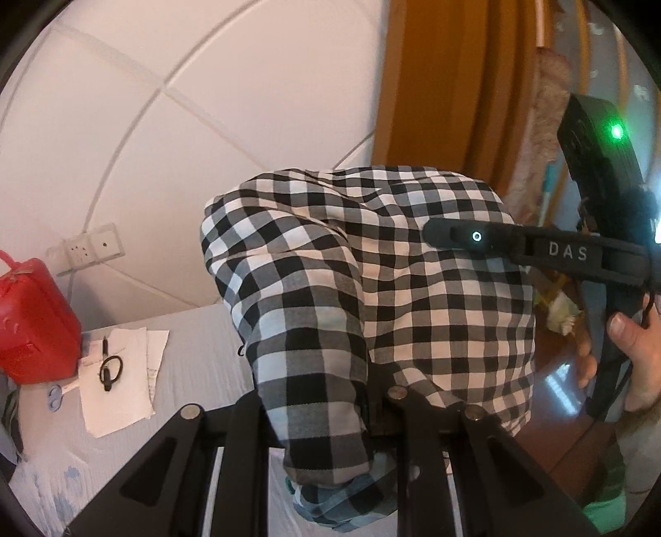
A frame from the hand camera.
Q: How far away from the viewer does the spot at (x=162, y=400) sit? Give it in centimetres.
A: 31.6
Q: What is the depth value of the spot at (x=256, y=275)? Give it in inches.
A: 3.7
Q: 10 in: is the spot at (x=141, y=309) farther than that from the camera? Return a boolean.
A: True
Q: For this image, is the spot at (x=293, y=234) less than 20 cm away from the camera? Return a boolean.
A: True
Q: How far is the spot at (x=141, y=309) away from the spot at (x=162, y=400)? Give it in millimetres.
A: 328
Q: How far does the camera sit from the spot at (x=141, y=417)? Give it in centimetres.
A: 28.1
